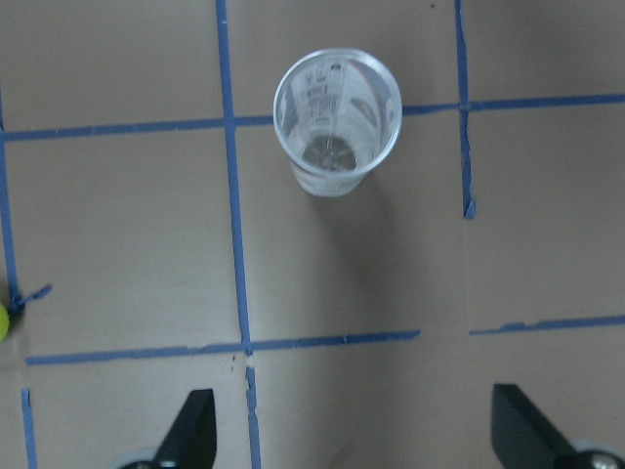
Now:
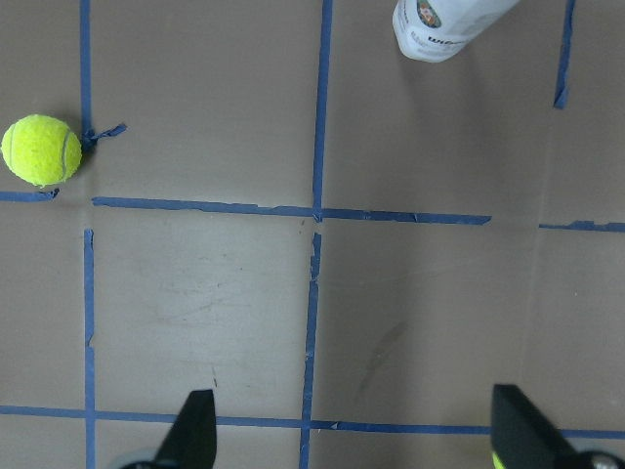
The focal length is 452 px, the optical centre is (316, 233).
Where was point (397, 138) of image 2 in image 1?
[316, 265]
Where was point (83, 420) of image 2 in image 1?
out of view
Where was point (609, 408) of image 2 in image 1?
out of view
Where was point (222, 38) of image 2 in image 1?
[135, 193]
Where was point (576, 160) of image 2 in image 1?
[495, 265]
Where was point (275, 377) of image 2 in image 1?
out of view
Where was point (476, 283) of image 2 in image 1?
[415, 398]
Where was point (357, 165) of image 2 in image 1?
[280, 296]
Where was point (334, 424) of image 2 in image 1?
out of view
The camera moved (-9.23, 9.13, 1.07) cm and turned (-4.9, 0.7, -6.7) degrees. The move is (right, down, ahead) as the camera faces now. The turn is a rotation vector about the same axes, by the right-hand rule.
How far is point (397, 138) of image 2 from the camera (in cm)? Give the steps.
Same point in image 1: (316, 265)
Lens distortion: small
Without the rotation = (316, 265) rotated by (4.9, -0.7, 6.7) degrees = (309, 226)
Shift in x = 309 - 397 = -88 px
Pixels from centre = 309 - 316 = -7 px
Depth = (focal length * move right - pixels from centre * move ahead) / shift = (452 * (-9.23) - (-7) * 1.07) / (-88) = (-4171.96 - (-7.49)) / (-88) = -4164.47 / (-88) = 47.3 cm
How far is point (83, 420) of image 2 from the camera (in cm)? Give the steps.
Same point in image 1: out of view, so can't triangulate
Depth ≈ 50.6 cm
